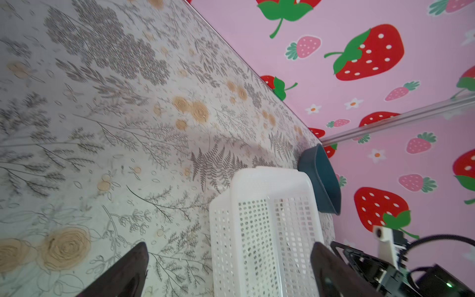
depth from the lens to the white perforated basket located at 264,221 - 40.6 cm
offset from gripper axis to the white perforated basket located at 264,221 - right 8.7 cm and down 22.7 cm
